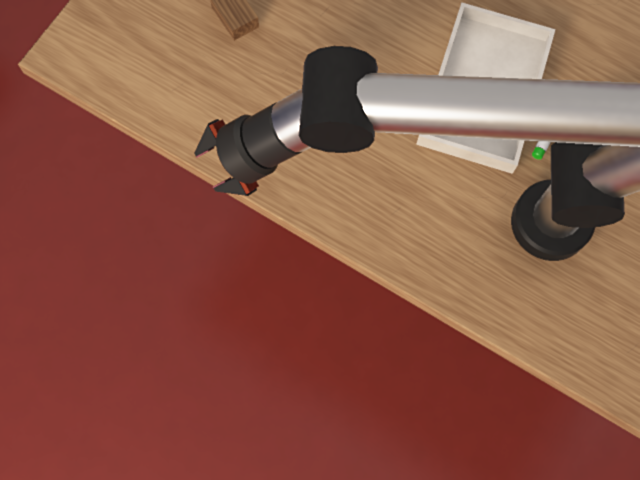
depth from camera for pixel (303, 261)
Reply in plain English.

Maybe 2.0 meters.

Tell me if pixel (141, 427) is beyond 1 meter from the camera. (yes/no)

Yes

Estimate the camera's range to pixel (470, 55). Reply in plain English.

Its depth is about 1.2 meters.

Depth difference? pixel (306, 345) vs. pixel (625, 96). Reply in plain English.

Roughly 1.2 meters.

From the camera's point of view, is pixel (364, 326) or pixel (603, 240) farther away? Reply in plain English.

The farther one is pixel (364, 326).

